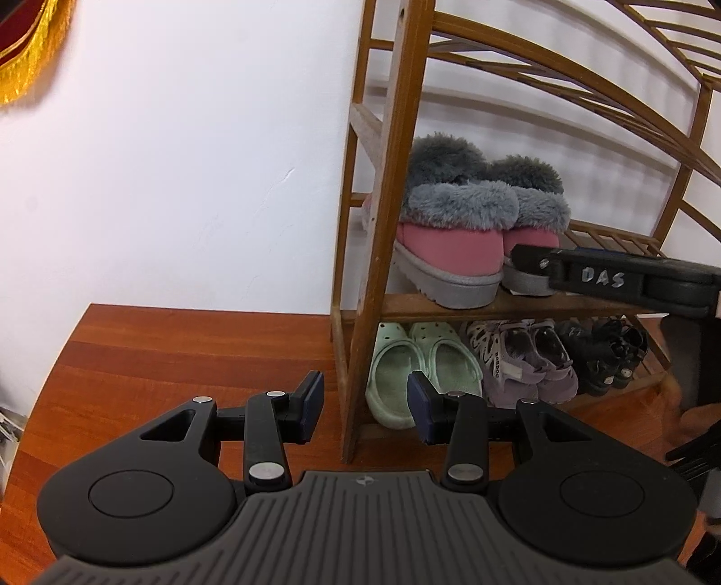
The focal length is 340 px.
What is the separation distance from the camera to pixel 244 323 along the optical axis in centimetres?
56.5

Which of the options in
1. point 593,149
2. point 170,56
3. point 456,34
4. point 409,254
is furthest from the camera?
point 593,149

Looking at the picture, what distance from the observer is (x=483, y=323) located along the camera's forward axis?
48.4cm

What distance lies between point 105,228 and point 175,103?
0.857 ft

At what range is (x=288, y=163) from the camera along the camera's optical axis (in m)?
0.440

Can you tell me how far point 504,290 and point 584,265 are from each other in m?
0.140

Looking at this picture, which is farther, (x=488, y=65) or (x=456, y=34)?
(x=488, y=65)

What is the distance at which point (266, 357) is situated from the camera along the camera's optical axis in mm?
514

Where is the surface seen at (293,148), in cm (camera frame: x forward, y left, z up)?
(42.7, 10.3, 20.3)

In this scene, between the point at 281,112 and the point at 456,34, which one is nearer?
the point at 456,34

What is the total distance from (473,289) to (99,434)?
511 millimetres

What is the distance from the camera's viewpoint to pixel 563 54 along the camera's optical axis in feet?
1.142

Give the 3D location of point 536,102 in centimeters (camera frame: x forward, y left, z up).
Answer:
(40.1, -24.9, 28.9)

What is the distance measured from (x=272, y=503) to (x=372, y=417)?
0.359m

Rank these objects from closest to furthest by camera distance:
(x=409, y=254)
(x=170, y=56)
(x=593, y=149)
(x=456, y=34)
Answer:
1. (x=456, y=34)
2. (x=409, y=254)
3. (x=170, y=56)
4. (x=593, y=149)

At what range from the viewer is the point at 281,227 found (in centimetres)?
50.1

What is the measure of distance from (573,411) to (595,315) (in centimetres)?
29.1

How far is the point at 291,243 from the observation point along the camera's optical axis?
0.518m

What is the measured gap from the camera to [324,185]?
46.5 cm

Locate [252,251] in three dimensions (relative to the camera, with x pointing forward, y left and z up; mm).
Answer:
(519, 186, 72)

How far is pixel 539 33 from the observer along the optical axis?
1.080 feet

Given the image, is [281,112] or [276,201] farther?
[276,201]

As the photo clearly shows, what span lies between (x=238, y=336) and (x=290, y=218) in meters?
0.216
